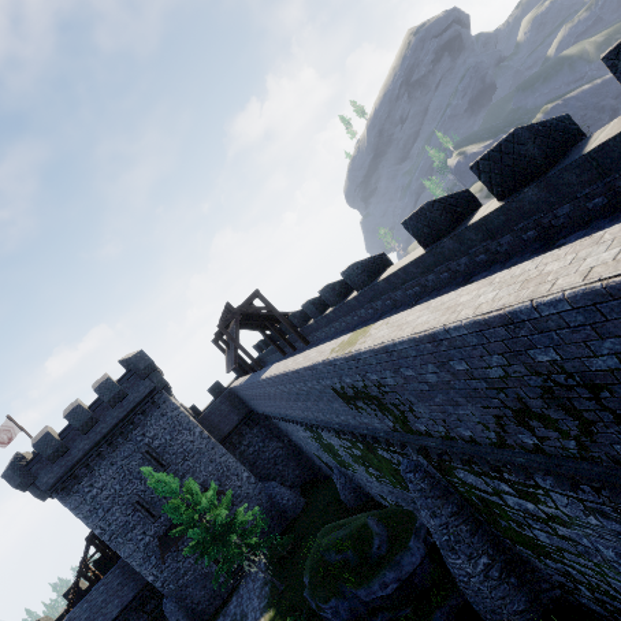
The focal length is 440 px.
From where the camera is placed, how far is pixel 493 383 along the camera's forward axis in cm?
573

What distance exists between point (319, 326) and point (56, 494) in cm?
2234

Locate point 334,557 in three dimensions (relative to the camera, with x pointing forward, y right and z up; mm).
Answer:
(17556, 1005, -10398)

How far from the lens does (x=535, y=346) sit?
4.60 meters

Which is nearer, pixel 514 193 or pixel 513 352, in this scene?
pixel 513 352

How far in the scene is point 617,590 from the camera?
9016 mm

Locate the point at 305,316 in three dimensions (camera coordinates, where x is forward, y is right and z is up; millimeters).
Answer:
(24129, -263, -430)

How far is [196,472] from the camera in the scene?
31.3 m

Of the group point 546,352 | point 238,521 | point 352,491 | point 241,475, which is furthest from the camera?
point 241,475

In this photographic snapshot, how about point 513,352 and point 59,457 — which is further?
point 59,457

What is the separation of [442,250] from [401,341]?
16.8 feet

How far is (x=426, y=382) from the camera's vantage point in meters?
7.20

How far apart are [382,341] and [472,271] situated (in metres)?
4.57

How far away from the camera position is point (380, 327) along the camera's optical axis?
852cm

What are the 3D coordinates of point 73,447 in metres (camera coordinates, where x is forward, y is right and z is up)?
(29.15, -16.18, -9.45)

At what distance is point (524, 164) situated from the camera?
8292mm

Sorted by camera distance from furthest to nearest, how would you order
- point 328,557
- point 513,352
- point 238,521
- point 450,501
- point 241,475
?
point 241,475 > point 238,521 > point 328,557 > point 450,501 > point 513,352

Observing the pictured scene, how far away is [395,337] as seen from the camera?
7045mm

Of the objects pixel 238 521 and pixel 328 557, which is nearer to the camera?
pixel 328 557

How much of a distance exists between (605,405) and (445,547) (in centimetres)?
1077

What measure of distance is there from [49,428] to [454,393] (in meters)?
30.8

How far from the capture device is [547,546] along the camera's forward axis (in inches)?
400

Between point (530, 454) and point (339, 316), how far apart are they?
42.2 feet
